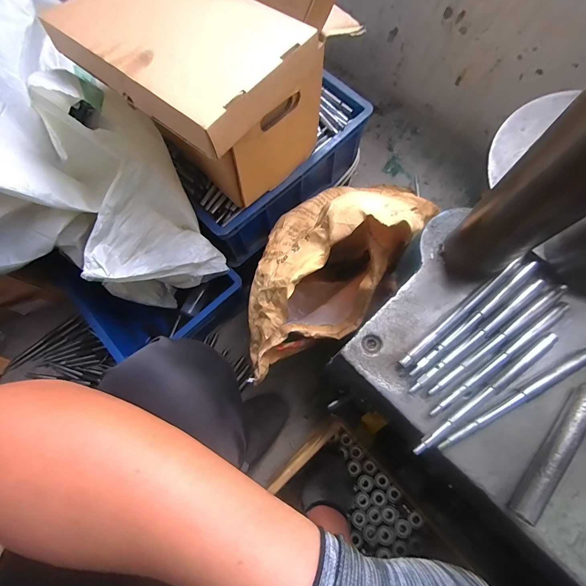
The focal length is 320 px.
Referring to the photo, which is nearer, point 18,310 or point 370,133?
point 18,310

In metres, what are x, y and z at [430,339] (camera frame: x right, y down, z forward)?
(0.142, 0.048, 0.333)

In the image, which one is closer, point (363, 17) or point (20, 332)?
point (20, 332)

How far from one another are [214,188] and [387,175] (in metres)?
0.552

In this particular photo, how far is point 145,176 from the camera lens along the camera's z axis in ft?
1.733

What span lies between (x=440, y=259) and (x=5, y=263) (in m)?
0.648

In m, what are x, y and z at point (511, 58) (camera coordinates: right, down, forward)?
(0.476, -0.511, 0.702)

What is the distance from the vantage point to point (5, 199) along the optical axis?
17.60 inches

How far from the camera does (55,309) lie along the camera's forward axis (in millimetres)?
803

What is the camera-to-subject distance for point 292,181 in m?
0.608

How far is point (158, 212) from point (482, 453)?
563 millimetres

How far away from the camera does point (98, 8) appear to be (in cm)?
37.7

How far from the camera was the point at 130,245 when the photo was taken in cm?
53.7

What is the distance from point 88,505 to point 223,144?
1.108 ft

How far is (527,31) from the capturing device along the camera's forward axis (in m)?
0.651

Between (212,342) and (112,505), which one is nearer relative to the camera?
(112,505)

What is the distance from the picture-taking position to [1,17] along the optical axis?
50.0cm

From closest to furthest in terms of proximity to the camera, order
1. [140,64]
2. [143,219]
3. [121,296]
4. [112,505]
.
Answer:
[112,505], [140,64], [143,219], [121,296]

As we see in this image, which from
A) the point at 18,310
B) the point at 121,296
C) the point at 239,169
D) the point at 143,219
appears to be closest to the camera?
the point at 239,169

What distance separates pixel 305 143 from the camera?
1.849 ft

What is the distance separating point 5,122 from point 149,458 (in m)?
0.567

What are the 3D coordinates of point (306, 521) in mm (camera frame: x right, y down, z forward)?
(8, 139, 196)

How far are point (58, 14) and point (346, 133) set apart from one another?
17.75 inches
